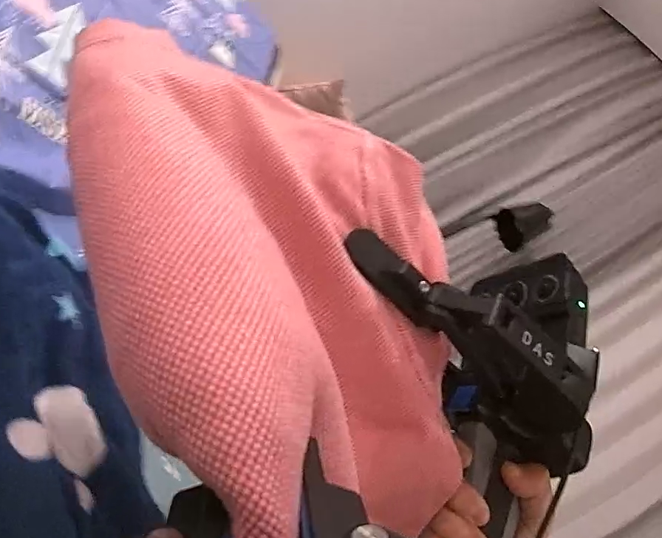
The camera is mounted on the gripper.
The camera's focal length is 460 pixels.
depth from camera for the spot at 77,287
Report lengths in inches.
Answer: 11.5 inches from the camera.
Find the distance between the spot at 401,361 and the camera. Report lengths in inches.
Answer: The camera is 7.5 inches from the spot at 401,361.
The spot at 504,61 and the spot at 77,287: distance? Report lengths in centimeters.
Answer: Looks like 170.6 centimeters.
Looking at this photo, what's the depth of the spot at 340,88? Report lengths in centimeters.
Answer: I'd estimate 118.1 centimeters.
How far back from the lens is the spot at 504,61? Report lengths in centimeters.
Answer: It's about 152.1 centimeters away.
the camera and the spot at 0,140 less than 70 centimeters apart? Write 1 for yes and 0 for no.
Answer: 1
